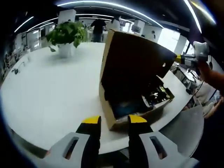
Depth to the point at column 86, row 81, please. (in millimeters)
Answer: 342
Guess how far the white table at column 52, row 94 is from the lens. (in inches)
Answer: 9.3
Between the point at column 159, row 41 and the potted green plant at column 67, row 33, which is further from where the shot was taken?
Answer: point at column 159, row 41
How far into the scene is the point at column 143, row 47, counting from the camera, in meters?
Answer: 0.170
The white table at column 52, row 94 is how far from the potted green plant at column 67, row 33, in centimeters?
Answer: 38.5
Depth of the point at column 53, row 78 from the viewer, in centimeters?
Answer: 29.8
